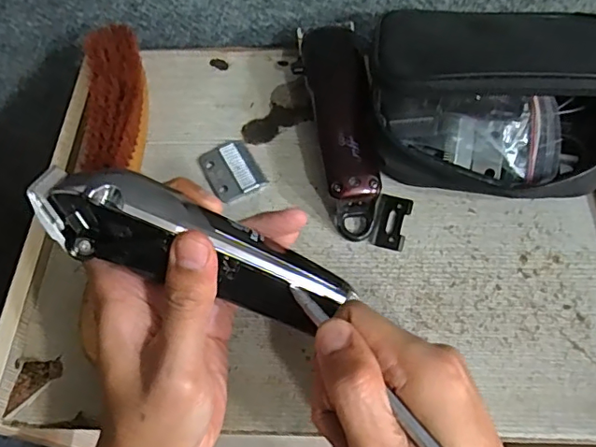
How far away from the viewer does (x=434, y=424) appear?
0.205 metres

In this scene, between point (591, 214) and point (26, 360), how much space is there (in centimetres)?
38.0

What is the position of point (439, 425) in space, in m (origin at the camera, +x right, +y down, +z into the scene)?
(0.056, 0.079, 0.204)

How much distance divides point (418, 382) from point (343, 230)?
15.4 cm

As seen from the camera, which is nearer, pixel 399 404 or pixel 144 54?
pixel 399 404

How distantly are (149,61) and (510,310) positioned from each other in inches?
13.34

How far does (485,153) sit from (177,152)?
22.1cm

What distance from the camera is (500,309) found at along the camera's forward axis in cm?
32.3

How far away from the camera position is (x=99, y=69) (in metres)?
0.391

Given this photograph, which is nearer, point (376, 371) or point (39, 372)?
point (376, 371)

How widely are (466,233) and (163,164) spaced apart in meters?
0.224

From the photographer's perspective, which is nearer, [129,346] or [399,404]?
[399,404]

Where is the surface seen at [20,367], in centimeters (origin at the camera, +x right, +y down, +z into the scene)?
(-17.2, 8.9, 32.2)

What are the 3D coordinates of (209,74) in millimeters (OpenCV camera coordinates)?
(-73, -123, 430)

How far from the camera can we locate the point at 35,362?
1.076ft

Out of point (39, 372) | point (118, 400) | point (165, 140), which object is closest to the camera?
point (118, 400)

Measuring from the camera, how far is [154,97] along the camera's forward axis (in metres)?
0.419

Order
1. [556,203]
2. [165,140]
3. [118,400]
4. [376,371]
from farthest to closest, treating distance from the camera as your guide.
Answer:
[165,140] > [556,203] > [118,400] > [376,371]

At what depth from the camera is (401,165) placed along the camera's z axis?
0.359 metres

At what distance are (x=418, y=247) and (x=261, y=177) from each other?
0.122m

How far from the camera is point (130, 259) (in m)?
0.241

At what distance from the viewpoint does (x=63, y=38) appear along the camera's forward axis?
47.6 cm

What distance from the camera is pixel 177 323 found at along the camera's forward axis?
234mm
